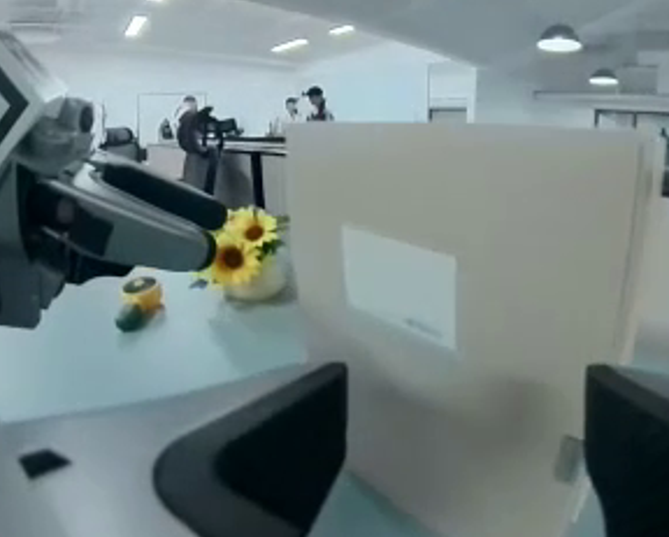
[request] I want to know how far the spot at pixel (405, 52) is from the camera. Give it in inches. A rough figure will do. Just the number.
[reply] 214
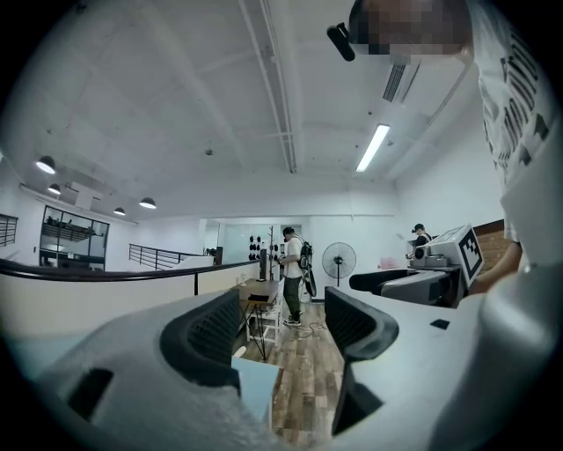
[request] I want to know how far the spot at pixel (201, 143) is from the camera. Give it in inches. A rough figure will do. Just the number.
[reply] 103
